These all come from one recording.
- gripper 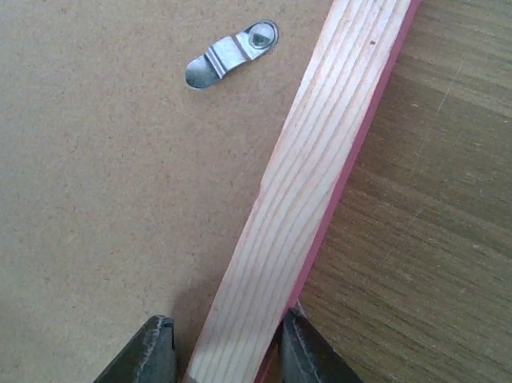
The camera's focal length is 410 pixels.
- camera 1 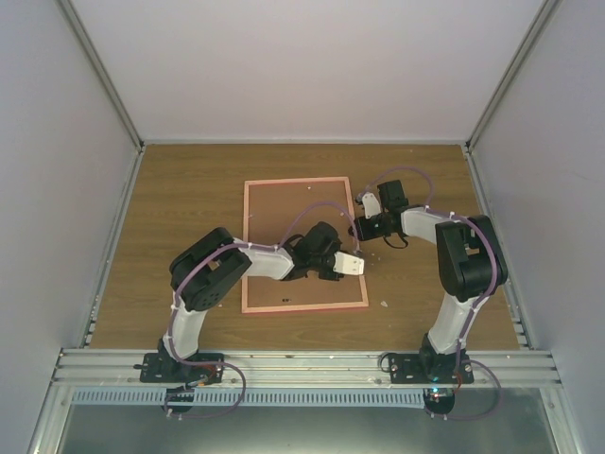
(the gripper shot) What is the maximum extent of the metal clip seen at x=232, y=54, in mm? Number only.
28
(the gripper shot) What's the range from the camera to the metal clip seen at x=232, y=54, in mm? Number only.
108
